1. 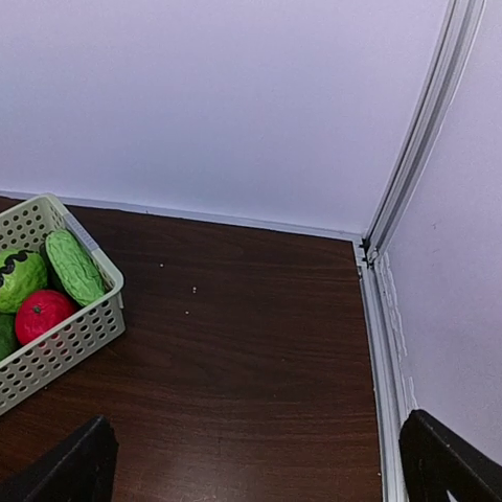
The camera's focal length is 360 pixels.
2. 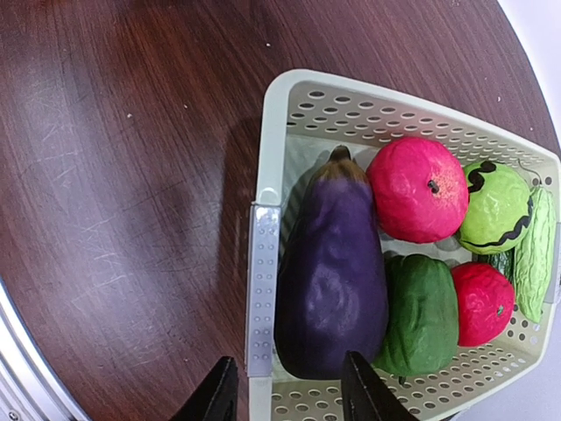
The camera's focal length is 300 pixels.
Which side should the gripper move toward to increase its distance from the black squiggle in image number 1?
Right

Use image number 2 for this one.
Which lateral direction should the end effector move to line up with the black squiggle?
Right

